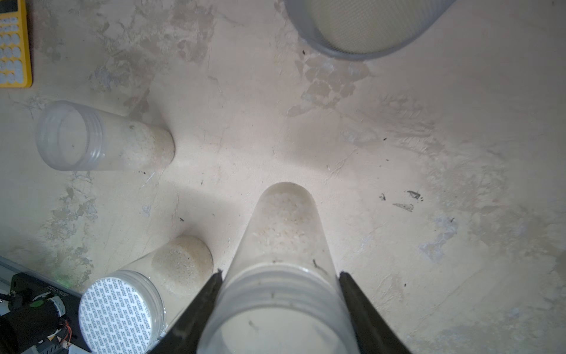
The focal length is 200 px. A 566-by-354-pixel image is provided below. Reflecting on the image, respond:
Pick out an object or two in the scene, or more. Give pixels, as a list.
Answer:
- tall narrow jar [284,233]

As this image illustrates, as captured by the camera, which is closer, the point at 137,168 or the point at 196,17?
the point at 137,168

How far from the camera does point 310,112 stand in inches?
10.78

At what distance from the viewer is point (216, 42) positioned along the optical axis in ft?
0.96

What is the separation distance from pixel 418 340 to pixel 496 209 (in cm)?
18.5

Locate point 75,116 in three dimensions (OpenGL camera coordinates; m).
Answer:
(-0.196, 0.052, -0.191)

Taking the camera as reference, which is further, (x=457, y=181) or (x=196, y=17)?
(x=196, y=17)

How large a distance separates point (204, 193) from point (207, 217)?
34mm

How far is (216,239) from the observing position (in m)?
0.30

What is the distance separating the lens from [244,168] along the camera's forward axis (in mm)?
293

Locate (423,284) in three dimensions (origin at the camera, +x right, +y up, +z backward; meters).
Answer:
(0.188, -0.134, -0.260)

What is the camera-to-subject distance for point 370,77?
0.849 ft

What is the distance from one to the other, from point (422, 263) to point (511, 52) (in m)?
0.26

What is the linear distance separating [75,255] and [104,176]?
149 mm

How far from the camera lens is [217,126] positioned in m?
0.30

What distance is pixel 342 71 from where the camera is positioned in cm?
26.4

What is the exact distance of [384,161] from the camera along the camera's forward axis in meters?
0.26

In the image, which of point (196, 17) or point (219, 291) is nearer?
point (219, 291)
